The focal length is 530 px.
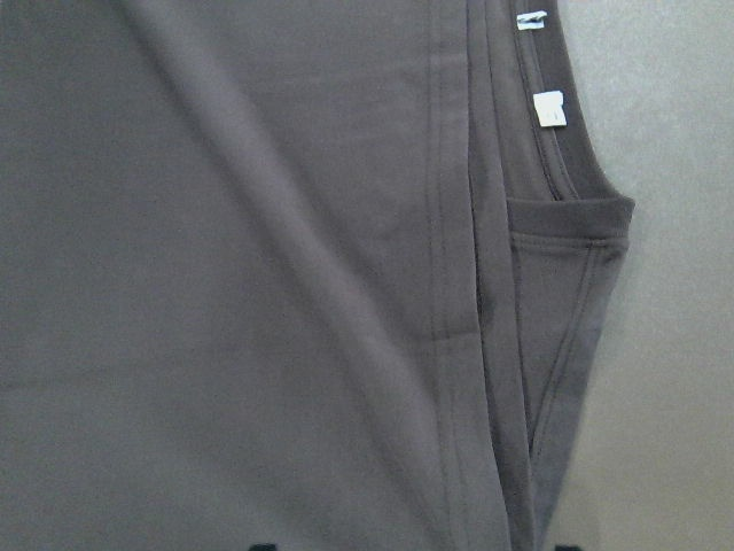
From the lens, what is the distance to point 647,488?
0.661 feet

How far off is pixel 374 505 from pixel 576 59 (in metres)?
0.232

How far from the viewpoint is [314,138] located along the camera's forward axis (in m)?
0.281

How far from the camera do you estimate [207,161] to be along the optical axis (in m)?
0.291

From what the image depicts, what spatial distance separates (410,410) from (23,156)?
0.280 metres

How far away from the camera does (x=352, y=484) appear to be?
22.4 cm

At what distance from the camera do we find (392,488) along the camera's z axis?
0.221 meters

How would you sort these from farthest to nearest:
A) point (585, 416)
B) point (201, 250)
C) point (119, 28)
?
point (119, 28)
point (201, 250)
point (585, 416)

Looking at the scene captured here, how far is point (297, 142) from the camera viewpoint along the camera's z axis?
283mm

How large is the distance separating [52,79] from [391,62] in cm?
22.1

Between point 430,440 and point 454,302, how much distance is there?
61mm

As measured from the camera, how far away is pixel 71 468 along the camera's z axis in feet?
0.830

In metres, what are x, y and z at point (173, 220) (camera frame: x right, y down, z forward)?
(-0.104, -0.028, 0.285)

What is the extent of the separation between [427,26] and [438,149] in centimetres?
7.7

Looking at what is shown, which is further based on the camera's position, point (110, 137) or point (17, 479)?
point (110, 137)

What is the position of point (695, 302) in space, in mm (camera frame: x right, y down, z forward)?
(135, 12, 218)

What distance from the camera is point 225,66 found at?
30.9cm

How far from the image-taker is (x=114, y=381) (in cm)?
26.3

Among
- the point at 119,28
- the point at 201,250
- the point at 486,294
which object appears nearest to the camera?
the point at 486,294

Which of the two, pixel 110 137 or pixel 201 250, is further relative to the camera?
pixel 110 137

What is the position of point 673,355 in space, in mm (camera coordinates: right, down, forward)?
(123, 33, 214)

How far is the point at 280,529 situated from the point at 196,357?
0.289 feet

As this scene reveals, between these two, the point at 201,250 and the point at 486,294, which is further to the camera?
the point at 201,250
